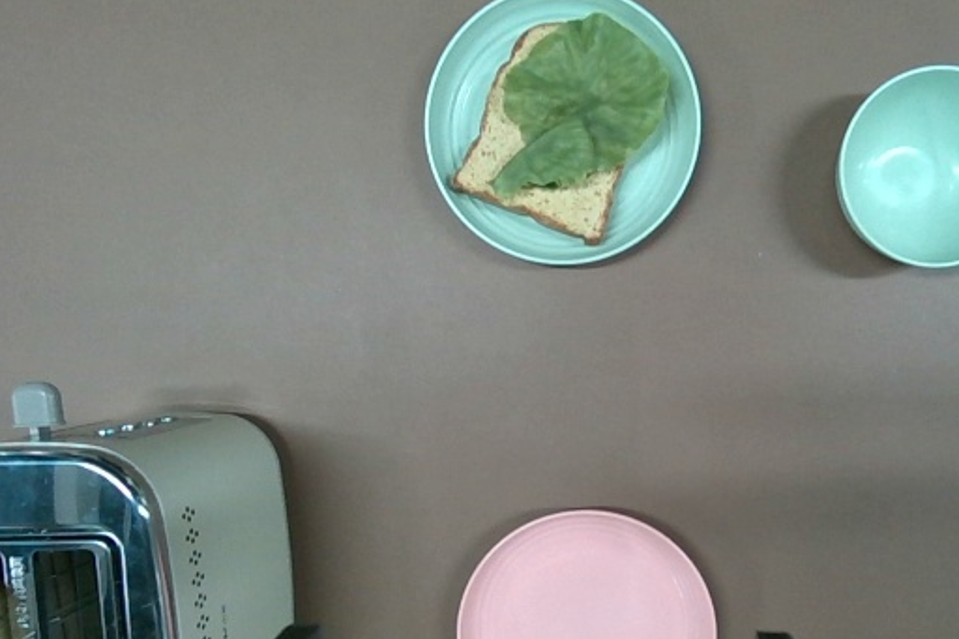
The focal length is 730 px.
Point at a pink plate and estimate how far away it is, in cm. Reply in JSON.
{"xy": [585, 634], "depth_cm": 57.2}
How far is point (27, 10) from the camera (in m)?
0.542
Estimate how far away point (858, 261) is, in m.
0.547
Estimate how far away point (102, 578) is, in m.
0.392
